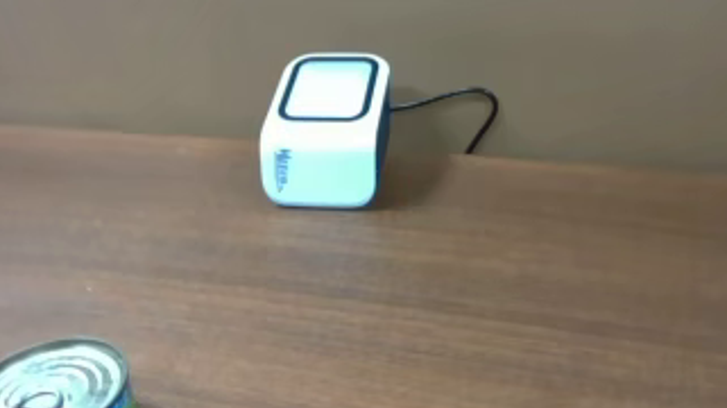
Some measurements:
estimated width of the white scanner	9.6cm
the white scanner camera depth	54.8cm
